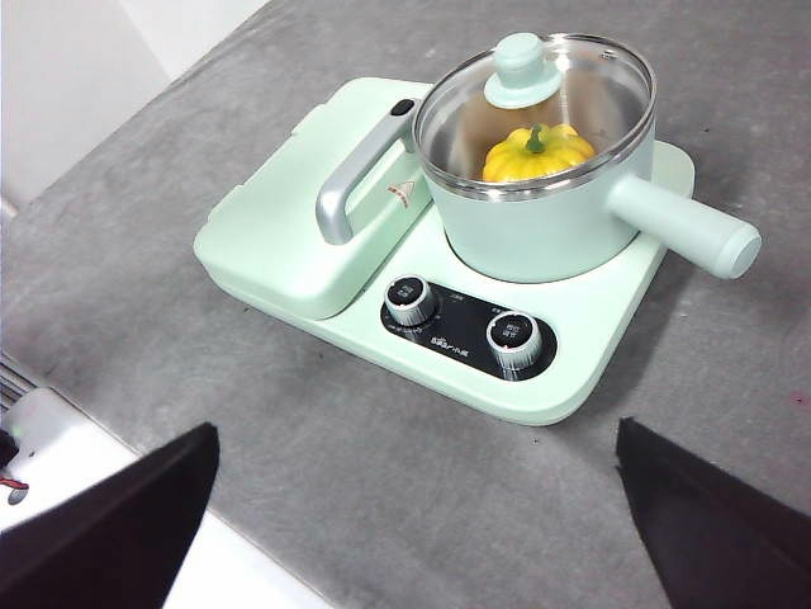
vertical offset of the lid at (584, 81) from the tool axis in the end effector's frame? Up by 2.8 in.
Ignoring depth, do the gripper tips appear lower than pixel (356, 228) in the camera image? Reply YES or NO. YES.
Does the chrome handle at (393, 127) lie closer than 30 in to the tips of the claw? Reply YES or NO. YES.
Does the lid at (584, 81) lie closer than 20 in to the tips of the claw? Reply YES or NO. YES.
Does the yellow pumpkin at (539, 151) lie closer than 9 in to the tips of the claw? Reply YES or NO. NO.
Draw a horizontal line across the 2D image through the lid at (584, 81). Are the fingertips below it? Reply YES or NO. YES.
